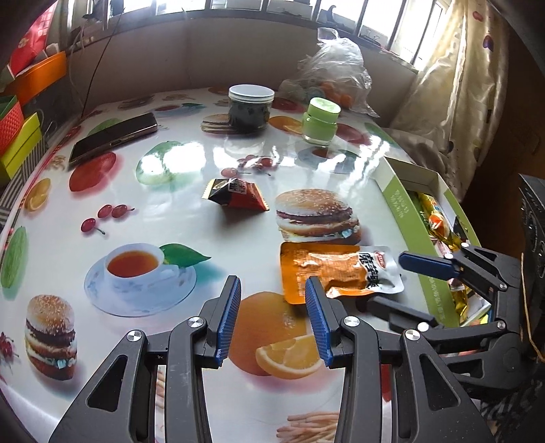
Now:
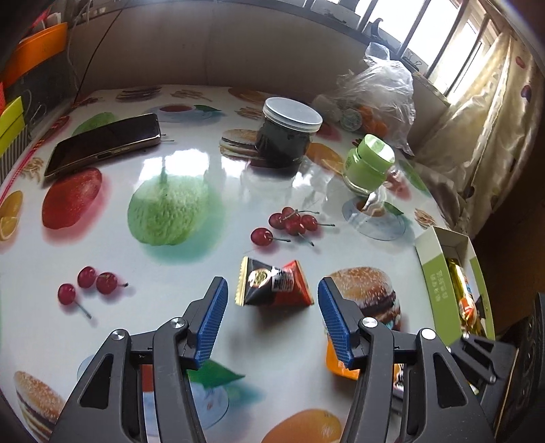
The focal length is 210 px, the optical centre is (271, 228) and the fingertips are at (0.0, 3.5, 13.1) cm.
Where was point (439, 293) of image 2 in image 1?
[401, 210]
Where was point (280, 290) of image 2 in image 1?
[235, 191]
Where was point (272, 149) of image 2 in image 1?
[239, 122]
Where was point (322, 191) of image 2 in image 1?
[282, 145]
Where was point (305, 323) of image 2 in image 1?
[261, 223]
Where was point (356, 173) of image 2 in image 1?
[310, 129]
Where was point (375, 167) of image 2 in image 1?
[325, 120]
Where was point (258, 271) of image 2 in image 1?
[220, 182]
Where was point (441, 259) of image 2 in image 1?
[396, 180]
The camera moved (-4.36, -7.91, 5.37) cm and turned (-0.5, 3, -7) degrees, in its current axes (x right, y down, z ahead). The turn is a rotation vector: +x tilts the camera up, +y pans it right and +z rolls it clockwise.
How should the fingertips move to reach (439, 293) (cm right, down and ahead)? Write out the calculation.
Same point in image 1: (401, 210)
Lens distortion: too large to triangulate
Estimated depth ≈ 17.4 cm
Right of the camera ≈ 19.3 cm
Down from the camera ≈ 7.3 cm
From the fingertips = (right, down, depth) - fingertips = (19.3, 7.3, 17.4) - (0.0, 3.5, 13.1) = (19.3, 3.8, 4.3) cm
Between the fingers? no
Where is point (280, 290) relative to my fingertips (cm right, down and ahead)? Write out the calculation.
Same point in image 1: (235, 191)
Lens distortion: small
Without the rotation = (235, 191) rotated by (0.5, -3, 7) degrees = (228, 184)
Shift in y = 184 - 290 = -106 px
Pixels from centre = 184 - 228 = -44 px
Depth = (focal length * move down - pixels from centre * move ahead) / shift = (210 * (-7.91) - (-44) * 5.37) / (-106) = (-1661.1 - (-236.28)) / (-106) = -1424.82 / (-106) = 13.4 cm
Right of the camera = (x - centre x) * depth / focal length = (280 - 271) * 13.4 / 210 = 0.6 cm
Down from the camera = (y - centre y) * depth / focal length = (290 - 228) * 13.4 / 210 = 4.0 cm
From the fingertips = (right, down, depth) - fingertips = (0.6, 4.0, 13.4) - (0.0, 3.5, 13.1) = (0.6, 0.5, 0.3) cm
Between the fingers? yes
